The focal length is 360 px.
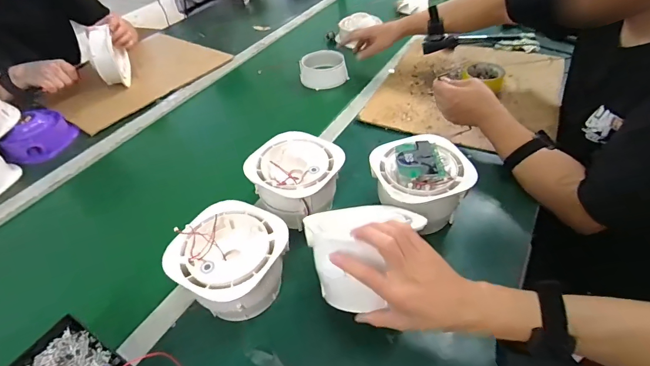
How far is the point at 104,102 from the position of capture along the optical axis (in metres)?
0.95

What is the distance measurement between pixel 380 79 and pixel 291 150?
1.478 feet

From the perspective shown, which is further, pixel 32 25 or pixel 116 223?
pixel 32 25

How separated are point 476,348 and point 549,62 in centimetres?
78.9

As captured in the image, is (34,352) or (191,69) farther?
(191,69)

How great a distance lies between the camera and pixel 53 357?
16.19 inches

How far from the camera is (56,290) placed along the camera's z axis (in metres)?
0.80

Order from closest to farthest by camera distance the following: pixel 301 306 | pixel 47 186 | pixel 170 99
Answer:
pixel 301 306 < pixel 47 186 < pixel 170 99

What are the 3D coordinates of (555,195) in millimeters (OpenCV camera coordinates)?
(360, 19, 565)

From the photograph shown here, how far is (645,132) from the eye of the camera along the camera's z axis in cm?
71.6

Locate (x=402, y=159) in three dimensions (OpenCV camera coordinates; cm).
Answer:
(11.8, -3.5, 55.1)

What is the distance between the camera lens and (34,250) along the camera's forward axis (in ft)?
2.57

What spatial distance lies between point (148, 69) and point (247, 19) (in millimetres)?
578

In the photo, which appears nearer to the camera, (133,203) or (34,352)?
(34,352)

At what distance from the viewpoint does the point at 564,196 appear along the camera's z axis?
554 millimetres

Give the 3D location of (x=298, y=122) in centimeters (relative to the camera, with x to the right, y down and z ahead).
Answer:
(-8.1, -18.4, 109.5)

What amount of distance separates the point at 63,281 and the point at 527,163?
0.97m

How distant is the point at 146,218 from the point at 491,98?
0.91 meters

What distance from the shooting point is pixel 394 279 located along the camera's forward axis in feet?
1.20

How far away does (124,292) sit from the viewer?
0.90 m

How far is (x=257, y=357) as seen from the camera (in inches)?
17.95

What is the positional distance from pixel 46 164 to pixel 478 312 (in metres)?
0.89

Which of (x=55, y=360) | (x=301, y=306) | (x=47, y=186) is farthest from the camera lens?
(x=47, y=186)
